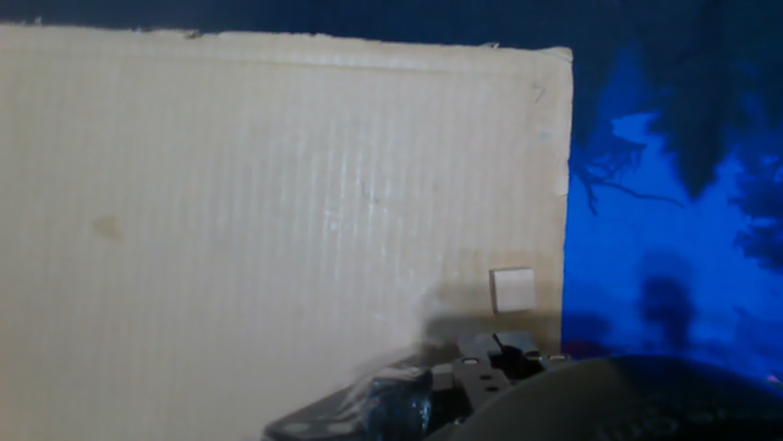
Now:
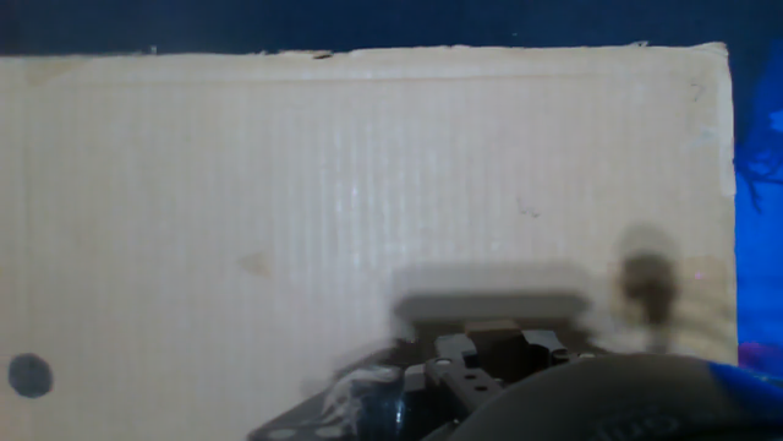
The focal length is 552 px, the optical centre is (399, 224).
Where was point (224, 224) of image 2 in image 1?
[87, 186]
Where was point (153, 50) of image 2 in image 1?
[38, 21]
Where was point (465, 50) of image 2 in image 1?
[327, 40]
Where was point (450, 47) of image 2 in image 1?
[313, 35]
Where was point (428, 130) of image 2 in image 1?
[285, 113]
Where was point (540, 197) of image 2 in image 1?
[384, 184]
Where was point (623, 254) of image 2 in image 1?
[459, 245]
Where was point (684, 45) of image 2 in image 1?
[530, 48]
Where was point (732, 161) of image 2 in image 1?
[567, 161]
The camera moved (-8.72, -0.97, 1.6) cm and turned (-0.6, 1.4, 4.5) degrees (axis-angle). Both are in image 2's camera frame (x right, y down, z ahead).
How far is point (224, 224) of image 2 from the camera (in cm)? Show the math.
Same point in image 1: (87, 186)
Lens distortion: small
Corrected for the turn = (87, 186) rotated by (0.6, -1.4, -4.5) degrees = (66, 205)
Shift in x = 66 − 224 = -158 px
Pixels from centre = 66 − 399 = -333 px
Depth = (focal length × move right − pixels from centre × move ahead) ÷ shift = (552 × (-8.72) − (-333) × 1.6) ÷ (-158) = (-4813.44 − (-532.8)) ÷ (-158) = -4280.64 ÷ (-158) = 27.1 cm
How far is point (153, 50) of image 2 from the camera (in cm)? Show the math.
Same point in image 1: (38, 21)
Lens distortion: small
Corrected for the turn = (38, 21) rotated by (0.6, -1.4, -4.5) degrees = (2, 41)
Shift in x = 2 − 153 = -151 px
Pixels from centre = 2 − 399 = -397 px
Depth = (focal length × move right − pixels from centre × move ahead) ÷ shift = (552 × (-8.72) − (-397) × 1.6) ÷ (-151) = (-4813.44 − (-635.2)) ÷ (-151) = -4178.24 ÷ (-151) = 27.7 cm
